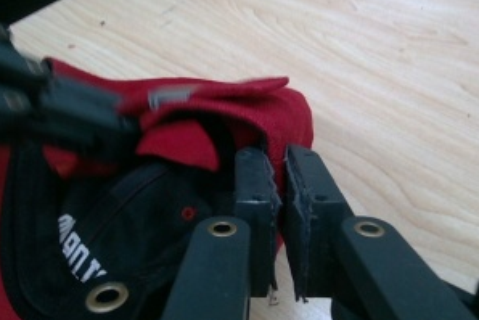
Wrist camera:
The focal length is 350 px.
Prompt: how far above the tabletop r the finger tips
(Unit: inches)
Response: 3.5

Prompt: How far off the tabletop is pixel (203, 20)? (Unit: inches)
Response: 0.0

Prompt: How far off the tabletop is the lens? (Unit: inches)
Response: 7.1

